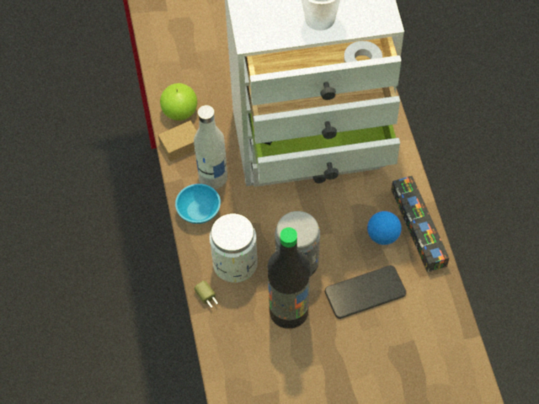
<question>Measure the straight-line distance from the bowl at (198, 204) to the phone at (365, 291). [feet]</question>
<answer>1.3</answer>
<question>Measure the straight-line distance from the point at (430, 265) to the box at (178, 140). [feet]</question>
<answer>1.9</answer>
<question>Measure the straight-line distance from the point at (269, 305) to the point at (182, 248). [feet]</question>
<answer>0.8</answer>
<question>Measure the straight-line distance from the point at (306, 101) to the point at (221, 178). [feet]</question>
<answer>1.0</answer>
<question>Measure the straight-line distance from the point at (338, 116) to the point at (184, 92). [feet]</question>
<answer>1.5</answer>
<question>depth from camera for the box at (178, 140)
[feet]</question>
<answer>7.7</answer>
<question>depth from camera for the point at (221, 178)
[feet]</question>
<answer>7.5</answer>
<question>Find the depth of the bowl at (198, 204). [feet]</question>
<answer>7.5</answer>
